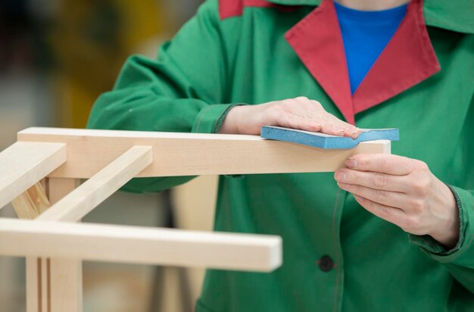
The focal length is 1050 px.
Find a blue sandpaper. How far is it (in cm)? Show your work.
Pixel: (327, 138)
Edges: (260, 135), (398, 138)
Size in the image = sqrt((398 - 260)^2 + (138 - 135)^2) = 138 px
True size ≈ 14.9 cm
Distance = focal length * true size / size in the image = 1050 * 14.9 / 138 = 113.4 cm
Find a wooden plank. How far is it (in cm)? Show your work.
Pixel: (194, 152)
Edges: (18, 137), (388, 152)
Size in the image = sqrt((388 - 18)^2 + (152 - 137)^2) = 370 px
True size ≈ 41.3 cm
Distance = focal length * true size / size in the image = 1050 * 41.3 / 370 = 117.2 cm
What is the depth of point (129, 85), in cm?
140.6
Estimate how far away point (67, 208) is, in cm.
97.8
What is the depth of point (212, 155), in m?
1.169
